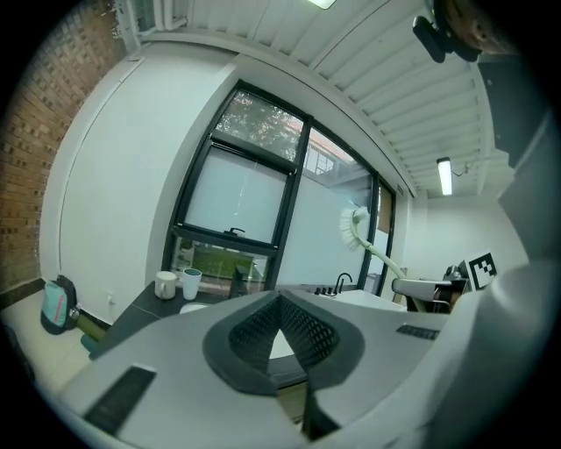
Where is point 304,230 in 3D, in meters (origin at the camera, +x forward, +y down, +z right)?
(1.565, 0.078, 0.269)

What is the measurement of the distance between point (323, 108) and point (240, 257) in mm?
2126

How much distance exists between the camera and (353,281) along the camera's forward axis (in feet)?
6.569

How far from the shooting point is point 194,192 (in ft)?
3.470

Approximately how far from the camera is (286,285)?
145.4 cm

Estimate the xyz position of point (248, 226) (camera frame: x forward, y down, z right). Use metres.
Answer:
(1.284, 0.029, -0.333)

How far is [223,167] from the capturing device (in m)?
1.170

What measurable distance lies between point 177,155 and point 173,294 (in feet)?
2.751

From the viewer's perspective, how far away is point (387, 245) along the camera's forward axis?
94.99 inches

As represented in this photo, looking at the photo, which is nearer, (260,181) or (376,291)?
(260,181)

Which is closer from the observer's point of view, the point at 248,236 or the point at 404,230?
the point at 248,236

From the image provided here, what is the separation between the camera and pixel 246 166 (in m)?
1.269

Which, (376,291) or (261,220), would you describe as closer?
(261,220)

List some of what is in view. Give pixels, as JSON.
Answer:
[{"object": "brush", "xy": [355, 227]}]

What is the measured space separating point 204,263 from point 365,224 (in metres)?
2.475

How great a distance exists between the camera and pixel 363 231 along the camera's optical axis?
82.25 inches

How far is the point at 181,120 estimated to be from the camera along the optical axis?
25.93 inches

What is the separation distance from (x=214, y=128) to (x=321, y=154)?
1.388 meters
